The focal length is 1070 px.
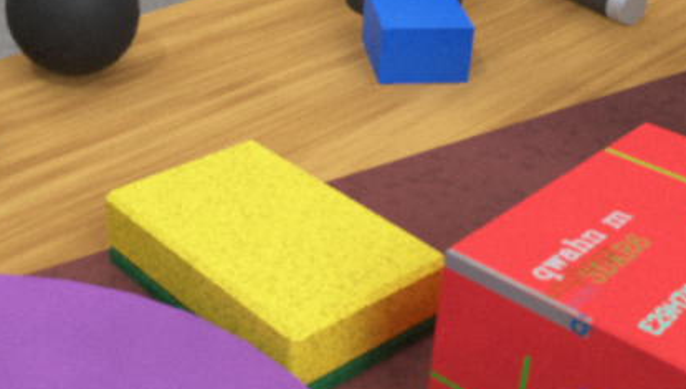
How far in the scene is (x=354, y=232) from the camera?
12.39 inches

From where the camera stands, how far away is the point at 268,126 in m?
0.429

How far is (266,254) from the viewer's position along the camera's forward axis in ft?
0.992

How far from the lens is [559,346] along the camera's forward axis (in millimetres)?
235

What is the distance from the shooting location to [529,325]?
9.38 inches

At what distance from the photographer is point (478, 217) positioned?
14.81 inches

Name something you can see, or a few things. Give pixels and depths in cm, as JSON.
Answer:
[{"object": "sponge", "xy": [276, 262], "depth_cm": 29.9}, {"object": "block", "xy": [417, 35], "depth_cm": 45.9}, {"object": "ball", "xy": [71, 9], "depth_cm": 42.4}]

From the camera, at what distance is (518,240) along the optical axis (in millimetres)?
252
